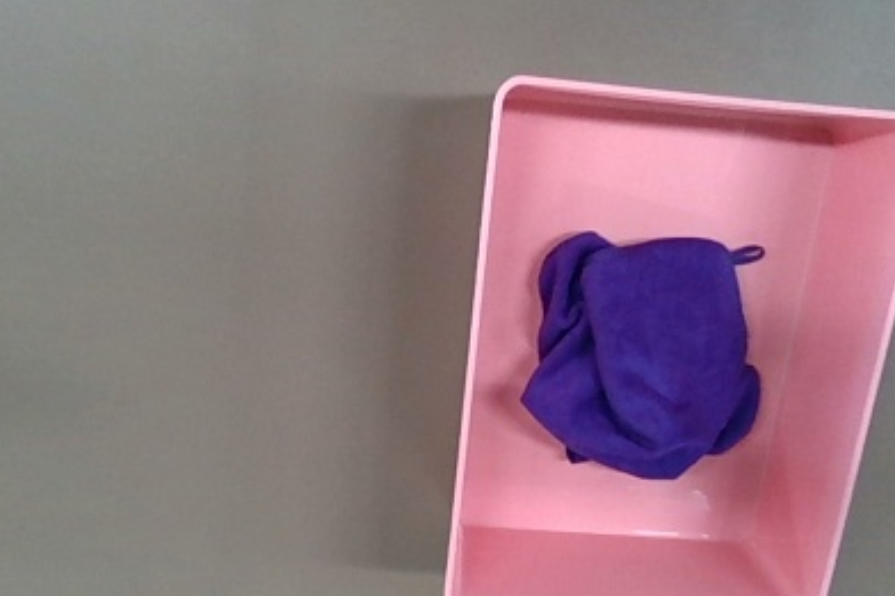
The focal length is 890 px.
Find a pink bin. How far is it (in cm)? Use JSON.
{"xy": [731, 544], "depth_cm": 65.0}
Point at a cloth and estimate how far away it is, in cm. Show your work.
Pixel: (644, 384)
Endpoints: (638, 475), (648, 243)
Span in pixels = sqrt((648 - 638)^2 + (475 - 243)^2) = 232 px
Real span: about 15.3 cm
Depth = focal length * real span / span in pixels = 890 * 15.3 / 232 = 58.7 cm
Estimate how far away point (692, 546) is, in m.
0.644
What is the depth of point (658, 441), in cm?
57.0
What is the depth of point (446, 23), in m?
0.541
